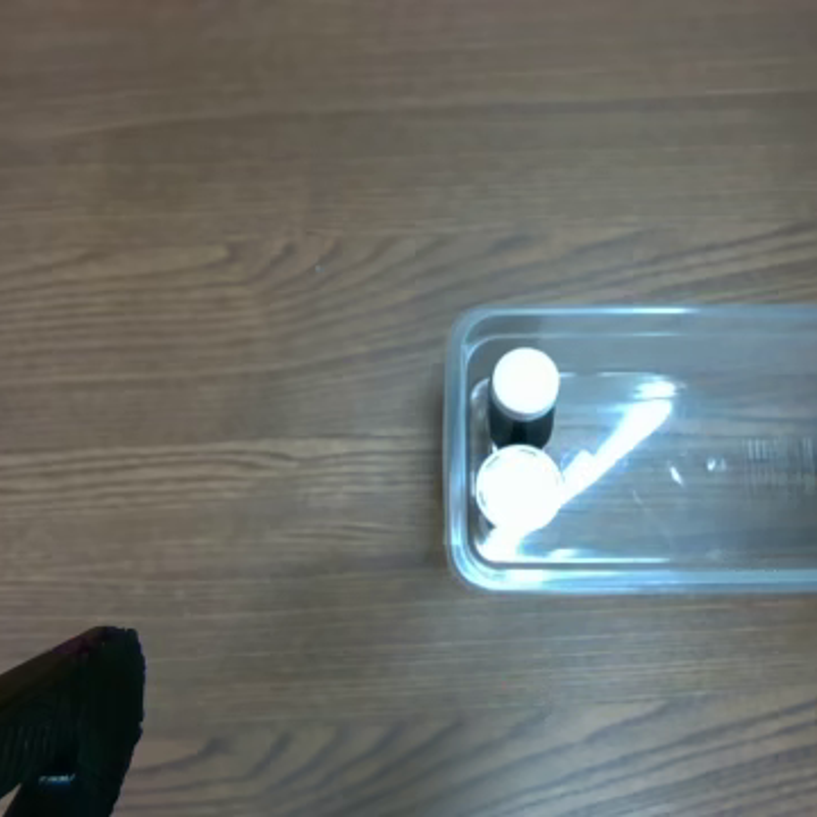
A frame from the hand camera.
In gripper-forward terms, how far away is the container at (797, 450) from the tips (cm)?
31.7
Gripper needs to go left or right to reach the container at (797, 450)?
right
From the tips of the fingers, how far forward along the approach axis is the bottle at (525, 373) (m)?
0.226
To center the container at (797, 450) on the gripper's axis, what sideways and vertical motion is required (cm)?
right by 18.4; down by 14.4
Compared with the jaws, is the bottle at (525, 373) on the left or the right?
right
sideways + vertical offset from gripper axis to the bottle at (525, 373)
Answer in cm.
right by 1.5; down by 5.5
